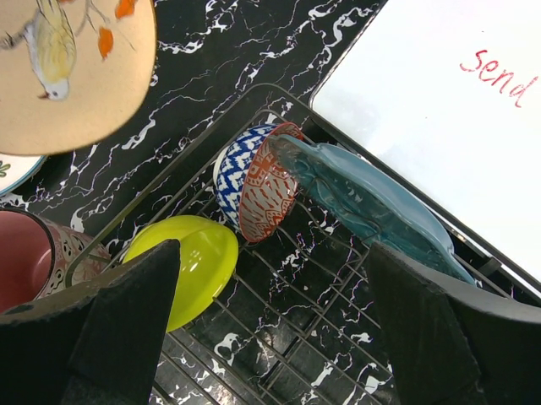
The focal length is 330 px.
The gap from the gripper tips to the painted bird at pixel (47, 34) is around 9.4 inches.
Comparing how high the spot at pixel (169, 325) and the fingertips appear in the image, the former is lower.
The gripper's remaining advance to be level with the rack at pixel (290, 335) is 1.6 inches.
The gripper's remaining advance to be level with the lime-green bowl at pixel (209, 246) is 3.6 inches.
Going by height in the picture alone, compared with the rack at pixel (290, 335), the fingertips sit higher.
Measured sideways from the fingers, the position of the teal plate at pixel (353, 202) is 3.2 inches right.
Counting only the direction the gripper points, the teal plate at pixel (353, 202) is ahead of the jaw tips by 5.1 inches.
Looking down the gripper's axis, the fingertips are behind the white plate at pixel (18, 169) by 7.6 inches.
